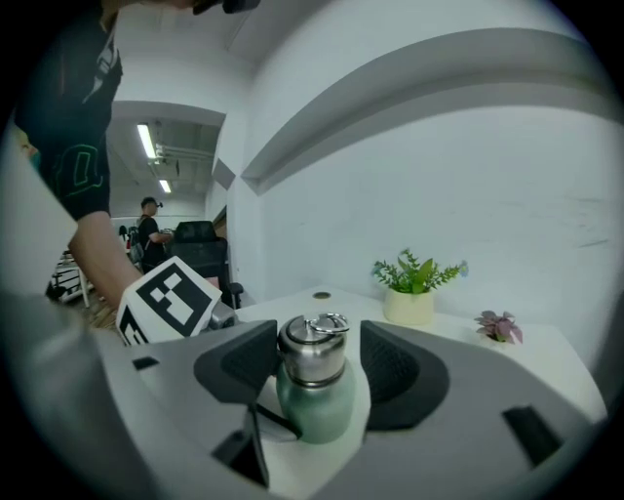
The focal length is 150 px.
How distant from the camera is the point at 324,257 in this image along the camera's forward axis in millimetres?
644

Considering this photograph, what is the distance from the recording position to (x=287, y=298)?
0.503 m

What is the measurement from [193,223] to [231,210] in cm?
35.1

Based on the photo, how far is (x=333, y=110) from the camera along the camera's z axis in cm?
46.7

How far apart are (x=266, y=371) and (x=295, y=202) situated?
0.776 m

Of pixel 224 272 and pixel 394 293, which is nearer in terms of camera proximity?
pixel 394 293

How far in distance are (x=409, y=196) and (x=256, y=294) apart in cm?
118.5

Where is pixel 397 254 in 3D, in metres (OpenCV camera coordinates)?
(0.245, 0.019, 0.418)

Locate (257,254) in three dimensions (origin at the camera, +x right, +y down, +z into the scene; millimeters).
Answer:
(-476, 50, 1130)

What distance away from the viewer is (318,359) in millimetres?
82

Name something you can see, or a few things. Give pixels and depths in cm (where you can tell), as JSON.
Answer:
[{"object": "ring-topped lid", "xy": [312, 351]}, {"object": "small potted green plant", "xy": [414, 294], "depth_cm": 28.9}]

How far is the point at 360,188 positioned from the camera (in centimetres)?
49.3

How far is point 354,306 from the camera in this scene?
42.9cm

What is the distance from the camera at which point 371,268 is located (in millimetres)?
484

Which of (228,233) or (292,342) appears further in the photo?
(228,233)

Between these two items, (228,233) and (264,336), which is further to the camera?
(228,233)

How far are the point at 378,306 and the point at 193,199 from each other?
4.851 metres

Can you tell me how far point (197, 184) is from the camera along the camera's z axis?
9.813 feet
